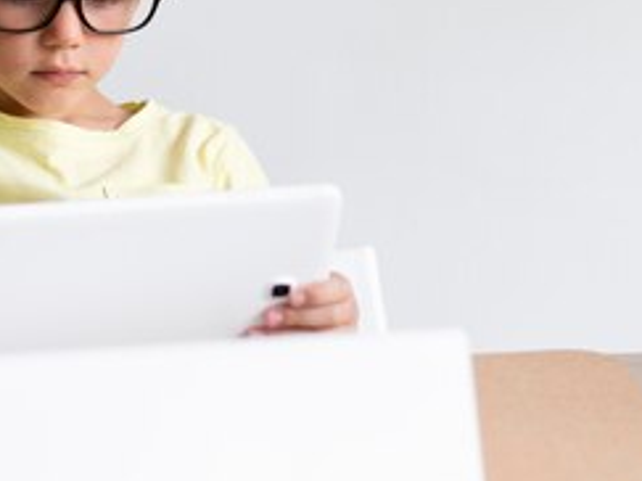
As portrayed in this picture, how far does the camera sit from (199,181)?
57.0 inches

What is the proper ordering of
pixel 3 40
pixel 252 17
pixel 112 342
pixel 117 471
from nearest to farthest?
pixel 117 471, pixel 112 342, pixel 3 40, pixel 252 17

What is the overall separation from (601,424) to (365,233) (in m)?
1.10

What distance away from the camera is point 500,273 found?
2.13m

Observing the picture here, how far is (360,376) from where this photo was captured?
2.82 ft

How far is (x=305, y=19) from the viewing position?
2.05 metres

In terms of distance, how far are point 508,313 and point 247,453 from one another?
131 centimetres

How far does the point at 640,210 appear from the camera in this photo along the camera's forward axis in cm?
212

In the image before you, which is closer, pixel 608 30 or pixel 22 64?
pixel 22 64

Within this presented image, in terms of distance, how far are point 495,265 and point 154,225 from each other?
1.22 meters

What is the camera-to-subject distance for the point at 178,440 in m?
0.85

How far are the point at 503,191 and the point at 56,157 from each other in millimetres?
808

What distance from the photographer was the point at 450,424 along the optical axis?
87cm

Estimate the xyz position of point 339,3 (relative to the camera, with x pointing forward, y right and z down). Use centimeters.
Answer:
(205, 2, -26)

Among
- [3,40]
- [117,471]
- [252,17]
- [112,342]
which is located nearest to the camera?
[117,471]

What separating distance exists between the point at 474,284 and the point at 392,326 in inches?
4.1

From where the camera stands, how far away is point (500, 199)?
83.2 inches

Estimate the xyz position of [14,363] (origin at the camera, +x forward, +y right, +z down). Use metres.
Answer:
(0.84, -0.13, 0.05)

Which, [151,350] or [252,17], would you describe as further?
[252,17]

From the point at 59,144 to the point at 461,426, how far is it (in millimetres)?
620

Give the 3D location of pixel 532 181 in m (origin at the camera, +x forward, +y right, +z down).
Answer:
(2.11, 0.23, -0.07)

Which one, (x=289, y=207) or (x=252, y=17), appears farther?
(x=252, y=17)

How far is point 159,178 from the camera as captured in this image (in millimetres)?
1451
